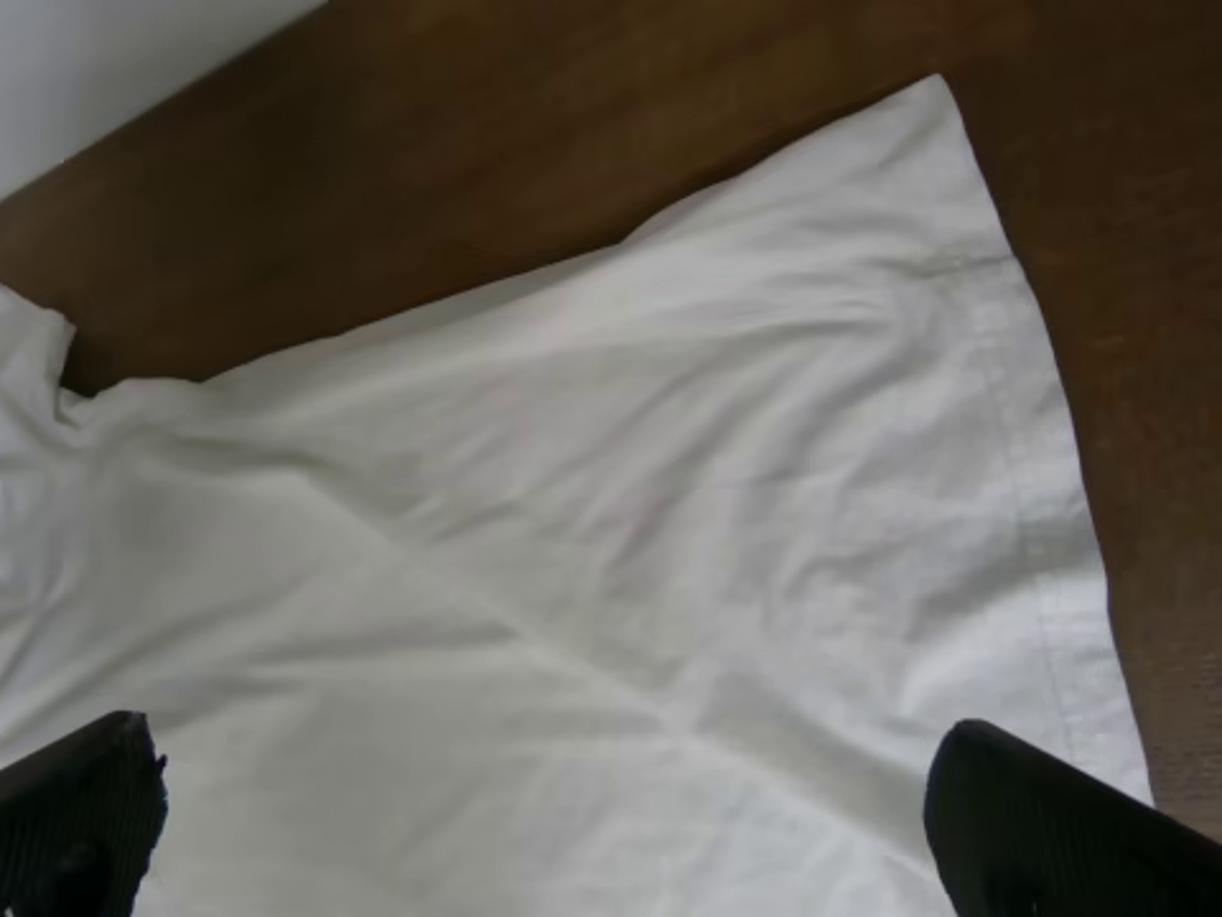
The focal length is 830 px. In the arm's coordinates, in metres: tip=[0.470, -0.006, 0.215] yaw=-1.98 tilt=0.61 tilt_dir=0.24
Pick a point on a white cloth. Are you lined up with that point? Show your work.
White cloth: at (556, 582)
Spot straight below the gripper: (786, 577)
Gap right in the picture ≈ -0.090 m
Gap up in the picture ≈ -0.006 m
Picture right, in the arm's axes = (cos(yaw), sin(yaw)) = (cos(-1.98), sin(-1.98)) = (-0.398, -0.917)
Picture up, in the arm's axes = (-sin(yaw), cos(yaw)) = (0.917, -0.398)
Move = gap right × picture right + gap up × picture up = -0.090 × (-0.398, -0.917) + (-0.006) × (0.917, -0.398) = (0.030, 0.085) m
Goal = tip + move = (0.470, -0.006) + (0.030, 0.085) = (0.500, 0.079) m
Distance to move = √(0.030² + 0.085²) = 0.090 m
Lined up (within 0.02 m)? 0.090 ≥ 0.02, so no
